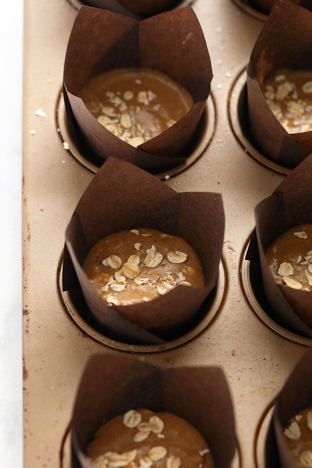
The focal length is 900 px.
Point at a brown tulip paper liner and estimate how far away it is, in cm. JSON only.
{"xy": [138, 211], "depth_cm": 42.5}
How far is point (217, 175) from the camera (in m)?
0.451
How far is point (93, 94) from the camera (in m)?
0.474
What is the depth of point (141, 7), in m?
0.490
